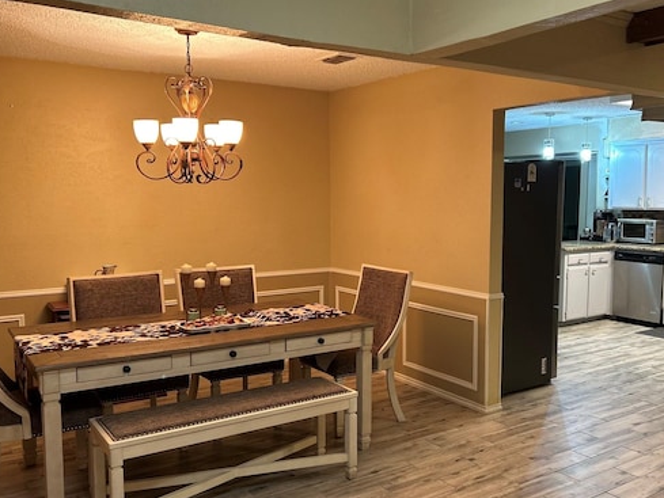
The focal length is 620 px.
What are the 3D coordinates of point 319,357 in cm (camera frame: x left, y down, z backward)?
(8, 70, -398)

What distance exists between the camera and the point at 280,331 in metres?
3.39

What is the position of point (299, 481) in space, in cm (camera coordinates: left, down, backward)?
(17, 125, -333)

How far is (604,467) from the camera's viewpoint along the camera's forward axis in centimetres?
343

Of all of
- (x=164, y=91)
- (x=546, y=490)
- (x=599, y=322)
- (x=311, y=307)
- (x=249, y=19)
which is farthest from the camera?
(x=599, y=322)

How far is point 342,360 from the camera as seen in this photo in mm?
3894

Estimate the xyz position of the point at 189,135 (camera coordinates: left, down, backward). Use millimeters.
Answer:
(786, -630, -3490)

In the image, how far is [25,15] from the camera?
336 cm

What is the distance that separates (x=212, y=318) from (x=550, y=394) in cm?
271

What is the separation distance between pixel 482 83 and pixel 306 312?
1975 millimetres

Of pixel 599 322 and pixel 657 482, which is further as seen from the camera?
pixel 599 322

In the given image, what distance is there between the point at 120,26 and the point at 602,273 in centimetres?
596

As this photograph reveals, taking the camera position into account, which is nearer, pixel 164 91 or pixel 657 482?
pixel 657 482

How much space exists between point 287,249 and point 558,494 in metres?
3.28

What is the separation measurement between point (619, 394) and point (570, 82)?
274 centimetres

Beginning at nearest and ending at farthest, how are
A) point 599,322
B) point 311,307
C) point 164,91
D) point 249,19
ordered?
1. point 249,19
2. point 311,307
3. point 164,91
4. point 599,322

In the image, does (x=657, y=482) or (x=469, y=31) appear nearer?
(x=469, y=31)

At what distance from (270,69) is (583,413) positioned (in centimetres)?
341

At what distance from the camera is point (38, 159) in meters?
4.55

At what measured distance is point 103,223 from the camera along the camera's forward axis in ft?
15.8

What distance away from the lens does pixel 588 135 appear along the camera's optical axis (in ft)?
25.8

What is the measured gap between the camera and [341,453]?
3.36 meters

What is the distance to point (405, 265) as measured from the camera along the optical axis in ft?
16.4
